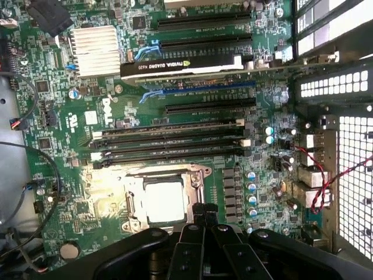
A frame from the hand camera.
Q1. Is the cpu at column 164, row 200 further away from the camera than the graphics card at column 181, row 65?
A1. yes

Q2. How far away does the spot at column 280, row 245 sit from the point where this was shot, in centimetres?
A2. approx. 9.1 centimetres

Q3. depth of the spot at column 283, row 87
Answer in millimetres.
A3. approx. 232 millimetres

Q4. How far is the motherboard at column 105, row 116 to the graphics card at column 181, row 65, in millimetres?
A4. approx. 114 millimetres

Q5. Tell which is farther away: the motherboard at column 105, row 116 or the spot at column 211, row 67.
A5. the motherboard at column 105, row 116

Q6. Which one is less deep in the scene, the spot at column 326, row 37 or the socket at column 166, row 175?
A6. the spot at column 326, row 37

